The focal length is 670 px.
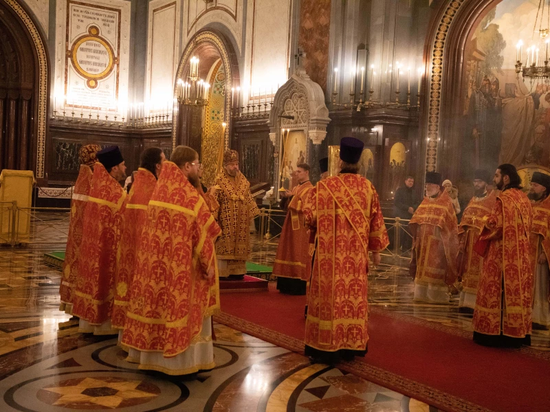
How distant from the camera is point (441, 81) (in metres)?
13.9

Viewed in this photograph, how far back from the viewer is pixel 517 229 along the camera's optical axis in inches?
243

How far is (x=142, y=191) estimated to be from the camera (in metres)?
5.05

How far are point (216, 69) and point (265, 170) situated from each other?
17.7 feet

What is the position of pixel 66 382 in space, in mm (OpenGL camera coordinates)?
(-1399, -1182, -4503)

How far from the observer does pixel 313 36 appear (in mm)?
15710

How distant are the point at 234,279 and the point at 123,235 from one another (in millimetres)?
3513

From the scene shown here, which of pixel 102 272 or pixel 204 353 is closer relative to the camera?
pixel 204 353

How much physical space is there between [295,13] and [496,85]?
17.9ft

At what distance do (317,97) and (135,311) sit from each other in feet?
35.2

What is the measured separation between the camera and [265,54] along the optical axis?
17832mm

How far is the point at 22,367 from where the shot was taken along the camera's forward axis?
4.78 m

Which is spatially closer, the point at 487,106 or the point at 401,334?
the point at 401,334

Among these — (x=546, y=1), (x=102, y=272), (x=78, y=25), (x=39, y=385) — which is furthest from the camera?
(x=78, y=25)

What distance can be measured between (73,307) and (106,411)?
2.04 metres

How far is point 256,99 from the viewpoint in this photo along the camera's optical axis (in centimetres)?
1822

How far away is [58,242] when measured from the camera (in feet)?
42.8

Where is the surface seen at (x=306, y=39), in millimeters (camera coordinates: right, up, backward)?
(762, 3971, -15938)

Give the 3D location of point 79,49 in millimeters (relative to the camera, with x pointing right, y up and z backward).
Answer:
(-6624, 5298, -22741)

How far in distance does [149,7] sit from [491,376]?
21142mm

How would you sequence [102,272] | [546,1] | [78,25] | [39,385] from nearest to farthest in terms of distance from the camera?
[39,385]
[102,272]
[546,1]
[78,25]

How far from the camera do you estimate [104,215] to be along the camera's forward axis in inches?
229

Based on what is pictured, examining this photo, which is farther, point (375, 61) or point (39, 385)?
point (375, 61)
